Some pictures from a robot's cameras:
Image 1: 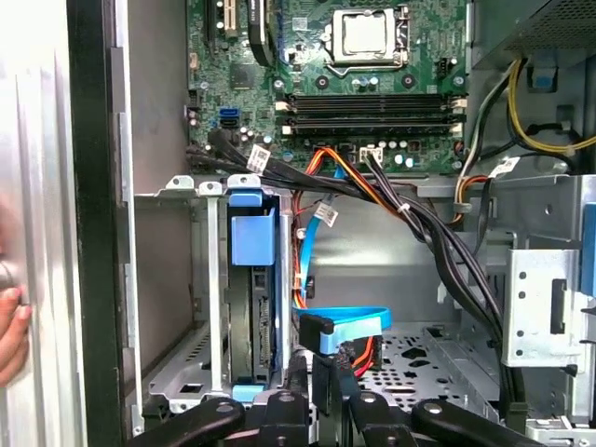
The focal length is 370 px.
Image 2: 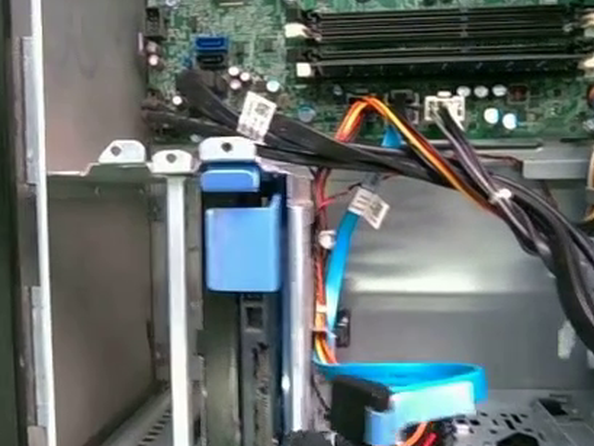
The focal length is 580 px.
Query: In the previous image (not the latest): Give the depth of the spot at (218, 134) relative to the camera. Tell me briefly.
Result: Maybe 28.4 centimetres.
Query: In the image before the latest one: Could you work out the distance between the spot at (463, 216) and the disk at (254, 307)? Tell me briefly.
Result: Roughly 19.3 centimetres in a straight line.
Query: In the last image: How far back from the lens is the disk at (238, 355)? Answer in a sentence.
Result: That's 18.7 centimetres.
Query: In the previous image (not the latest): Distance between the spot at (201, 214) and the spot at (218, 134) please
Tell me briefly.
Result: Straight line: 9.5 centimetres.
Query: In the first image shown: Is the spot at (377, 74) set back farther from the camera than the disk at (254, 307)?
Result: yes
